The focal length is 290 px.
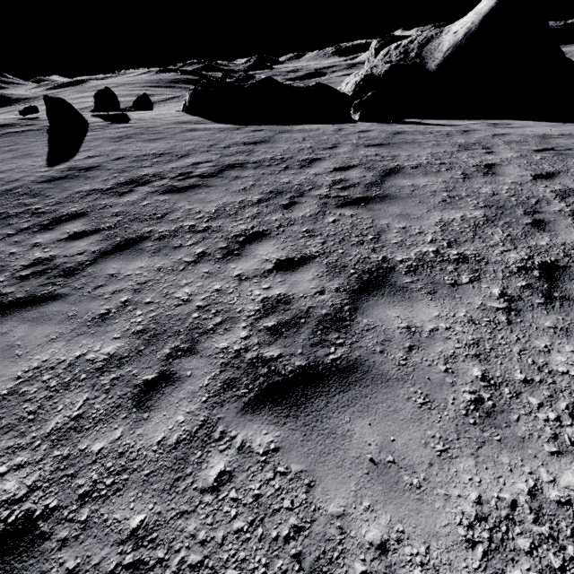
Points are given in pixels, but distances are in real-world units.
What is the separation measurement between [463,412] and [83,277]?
5001 millimetres

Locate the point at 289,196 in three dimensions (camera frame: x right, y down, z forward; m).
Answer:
(0.05, -1.88, 6.00)

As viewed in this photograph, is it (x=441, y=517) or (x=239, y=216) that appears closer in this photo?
(x=441, y=517)

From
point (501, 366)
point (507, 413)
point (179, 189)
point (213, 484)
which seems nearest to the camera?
point (213, 484)

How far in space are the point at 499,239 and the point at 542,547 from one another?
3754 millimetres

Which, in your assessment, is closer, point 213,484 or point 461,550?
point 461,550

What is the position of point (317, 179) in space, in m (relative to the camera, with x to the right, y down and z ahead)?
(0.69, -2.47, 6.62)

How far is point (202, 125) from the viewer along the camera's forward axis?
13406 mm

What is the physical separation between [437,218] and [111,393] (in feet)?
17.1

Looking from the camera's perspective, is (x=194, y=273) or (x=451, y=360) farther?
(x=194, y=273)

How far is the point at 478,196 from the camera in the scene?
537 centimetres

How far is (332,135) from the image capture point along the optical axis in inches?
387

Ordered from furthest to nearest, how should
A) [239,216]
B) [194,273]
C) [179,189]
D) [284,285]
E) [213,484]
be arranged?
[179,189] > [239,216] > [194,273] > [284,285] > [213,484]

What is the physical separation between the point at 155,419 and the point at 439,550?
88.6 inches

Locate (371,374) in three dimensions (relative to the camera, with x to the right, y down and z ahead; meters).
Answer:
(0.79, 0.82, 2.68)

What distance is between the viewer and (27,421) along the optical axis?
2586mm

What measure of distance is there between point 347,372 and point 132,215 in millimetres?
5364

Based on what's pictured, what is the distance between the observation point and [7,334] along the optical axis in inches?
137

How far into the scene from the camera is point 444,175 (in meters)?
6.29

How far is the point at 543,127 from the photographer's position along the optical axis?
10297 mm

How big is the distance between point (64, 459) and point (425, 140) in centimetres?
1059

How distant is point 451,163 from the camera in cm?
684

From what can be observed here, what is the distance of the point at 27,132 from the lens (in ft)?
43.5
